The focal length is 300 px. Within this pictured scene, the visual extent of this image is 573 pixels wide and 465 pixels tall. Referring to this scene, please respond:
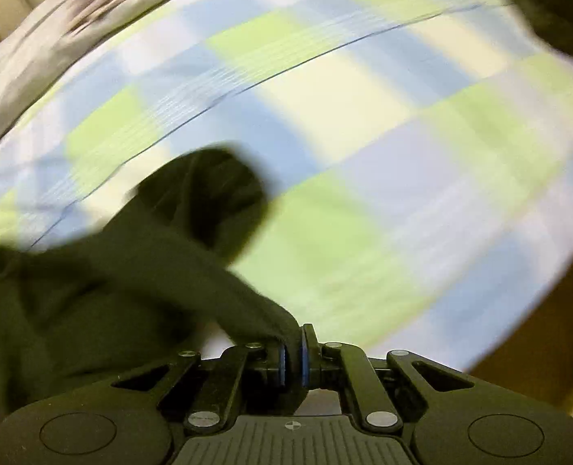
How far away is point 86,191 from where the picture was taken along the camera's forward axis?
291mm

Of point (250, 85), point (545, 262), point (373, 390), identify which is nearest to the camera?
point (373, 390)

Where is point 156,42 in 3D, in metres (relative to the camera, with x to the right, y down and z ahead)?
(-0.193, -0.294, 0.364)

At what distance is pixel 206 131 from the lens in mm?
291

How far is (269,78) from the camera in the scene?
306 millimetres

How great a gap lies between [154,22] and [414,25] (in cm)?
40.7

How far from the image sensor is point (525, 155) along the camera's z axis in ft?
0.808

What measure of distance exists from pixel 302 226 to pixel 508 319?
0.654ft

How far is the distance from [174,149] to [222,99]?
0.076 metres

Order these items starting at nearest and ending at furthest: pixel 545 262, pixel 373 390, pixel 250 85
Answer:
pixel 373 390 < pixel 545 262 < pixel 250 85

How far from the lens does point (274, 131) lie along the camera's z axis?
280mm

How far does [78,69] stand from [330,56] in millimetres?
431

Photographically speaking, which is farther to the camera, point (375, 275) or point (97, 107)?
point (97, 107)

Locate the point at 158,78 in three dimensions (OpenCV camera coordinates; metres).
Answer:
(-0.164, -0.204, 0.333)

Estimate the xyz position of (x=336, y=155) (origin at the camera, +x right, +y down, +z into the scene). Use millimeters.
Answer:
(44, -70, 264)

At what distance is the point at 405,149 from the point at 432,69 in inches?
5.38

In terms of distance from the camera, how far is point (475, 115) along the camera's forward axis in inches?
10.46

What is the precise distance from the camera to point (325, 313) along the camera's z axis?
224 millimetres

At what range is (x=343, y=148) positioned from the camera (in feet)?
0.872

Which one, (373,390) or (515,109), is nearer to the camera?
(373,390)

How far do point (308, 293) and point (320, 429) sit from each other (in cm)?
17.7

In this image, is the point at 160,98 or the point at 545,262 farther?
the point at 160,98

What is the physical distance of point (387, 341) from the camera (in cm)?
21.1
